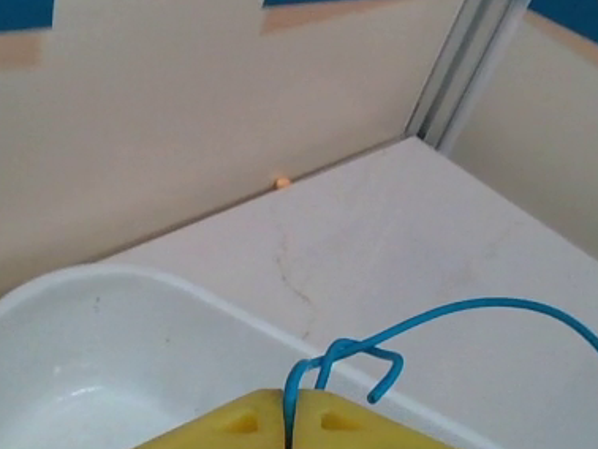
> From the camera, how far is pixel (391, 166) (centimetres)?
50 centimetres
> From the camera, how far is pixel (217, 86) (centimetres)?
34 centimetres
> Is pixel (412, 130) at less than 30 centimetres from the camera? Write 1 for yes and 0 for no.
0
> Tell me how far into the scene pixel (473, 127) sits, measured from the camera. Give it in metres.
0.58 metres
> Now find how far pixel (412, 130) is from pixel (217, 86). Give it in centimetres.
29 centimetres
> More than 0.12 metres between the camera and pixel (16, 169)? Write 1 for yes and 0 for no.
1
